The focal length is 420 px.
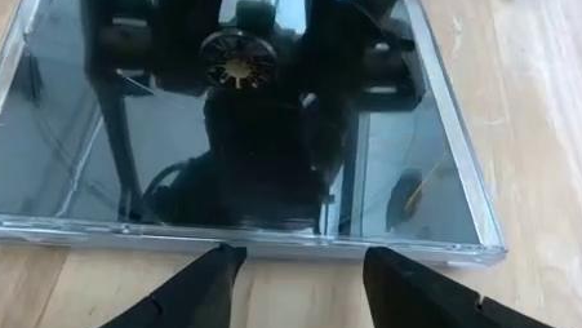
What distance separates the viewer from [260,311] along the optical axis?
117 millimetres

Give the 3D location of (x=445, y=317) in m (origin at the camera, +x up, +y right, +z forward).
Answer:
(-0.025, 0.025, 0.069)

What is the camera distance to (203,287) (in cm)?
7.6

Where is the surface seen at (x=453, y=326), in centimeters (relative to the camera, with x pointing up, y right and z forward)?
(-2.6, 2.6, 6.7)

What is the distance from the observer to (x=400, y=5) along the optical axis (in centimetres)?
20.6

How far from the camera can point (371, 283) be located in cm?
10.2

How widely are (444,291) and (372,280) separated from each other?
0.98 inches

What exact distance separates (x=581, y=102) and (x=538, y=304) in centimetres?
11.7

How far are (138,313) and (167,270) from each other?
5.6cm

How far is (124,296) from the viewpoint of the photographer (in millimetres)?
111

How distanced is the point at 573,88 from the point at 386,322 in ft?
0.605

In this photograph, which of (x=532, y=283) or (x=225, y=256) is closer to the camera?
(x=225, y=256)

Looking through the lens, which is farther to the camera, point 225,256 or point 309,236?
point 309,236

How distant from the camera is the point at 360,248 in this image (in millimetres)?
138

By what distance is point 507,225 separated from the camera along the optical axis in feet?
0.533

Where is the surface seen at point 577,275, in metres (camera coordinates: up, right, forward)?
(-0.040, 0.102, 0.154)

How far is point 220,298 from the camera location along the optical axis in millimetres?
83

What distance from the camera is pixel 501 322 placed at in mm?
66

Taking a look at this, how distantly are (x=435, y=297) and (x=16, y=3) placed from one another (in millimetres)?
173
